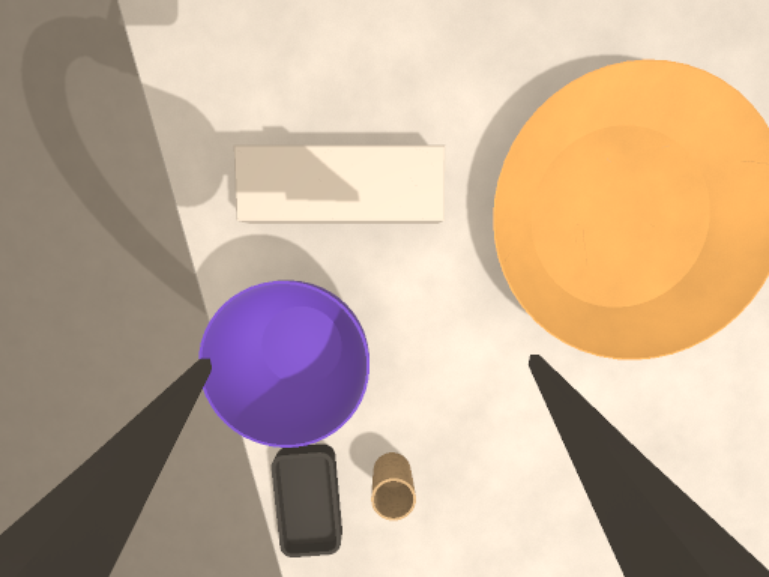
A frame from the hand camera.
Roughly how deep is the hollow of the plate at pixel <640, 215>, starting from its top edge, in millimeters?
21 mm
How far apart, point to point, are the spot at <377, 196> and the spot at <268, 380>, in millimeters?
155 mm
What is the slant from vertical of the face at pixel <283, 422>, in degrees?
16 deg
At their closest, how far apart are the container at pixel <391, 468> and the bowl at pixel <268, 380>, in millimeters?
56 mm
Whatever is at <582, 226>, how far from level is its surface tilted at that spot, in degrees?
0 deg
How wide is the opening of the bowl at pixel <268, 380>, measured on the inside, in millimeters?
101 mm
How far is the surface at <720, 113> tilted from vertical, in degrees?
57 deg
